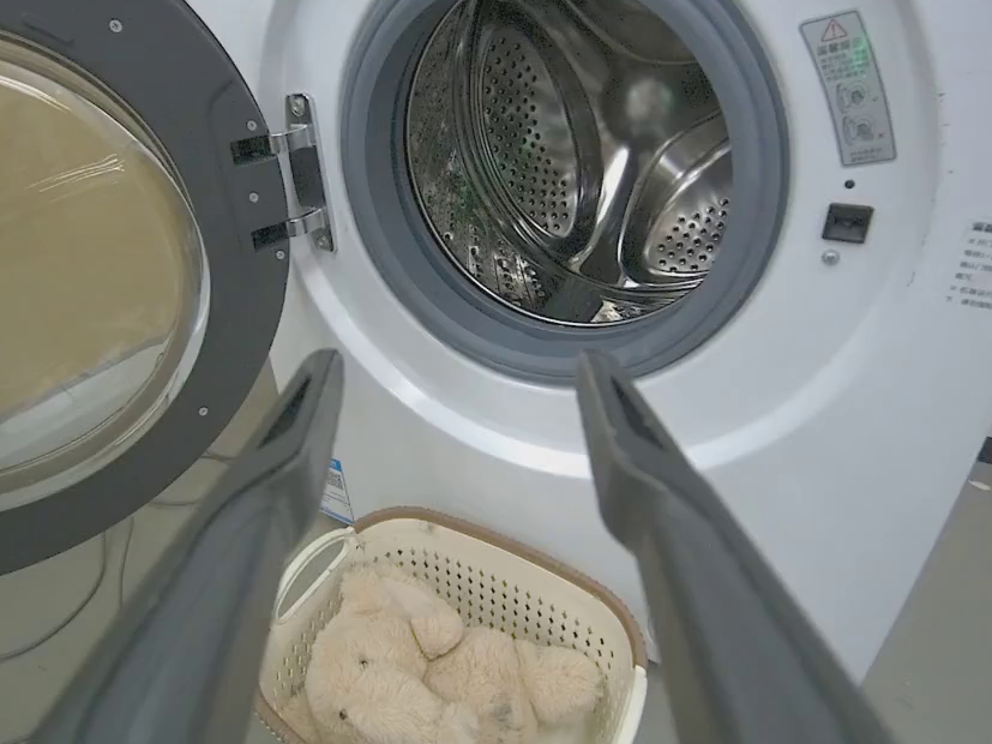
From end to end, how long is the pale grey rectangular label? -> about 3 inches
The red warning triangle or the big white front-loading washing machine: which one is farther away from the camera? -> the big white front-loading washing machine
